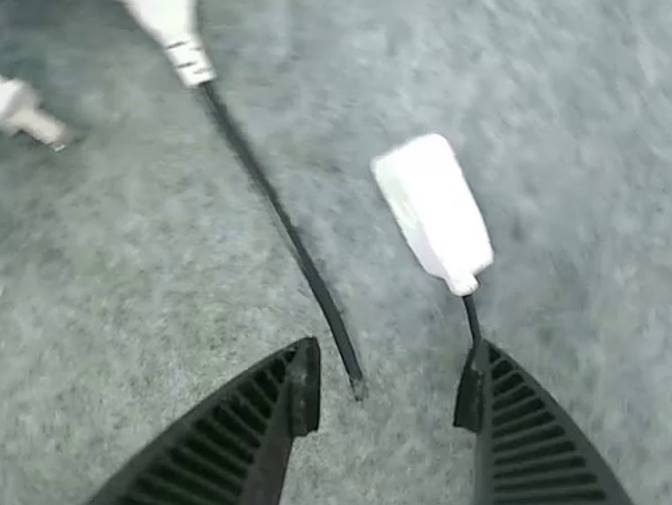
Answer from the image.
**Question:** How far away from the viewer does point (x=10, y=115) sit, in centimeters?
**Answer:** Approx. 19.0 cm

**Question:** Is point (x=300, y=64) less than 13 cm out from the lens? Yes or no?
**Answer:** No

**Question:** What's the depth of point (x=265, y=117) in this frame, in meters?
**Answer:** Approx. 0.220 m

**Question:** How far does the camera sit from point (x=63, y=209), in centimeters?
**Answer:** Approx. 20.8 cm

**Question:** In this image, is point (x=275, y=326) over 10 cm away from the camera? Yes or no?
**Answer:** Yes

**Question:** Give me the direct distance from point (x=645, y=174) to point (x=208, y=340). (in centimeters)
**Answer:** Approx. 19.1 cm

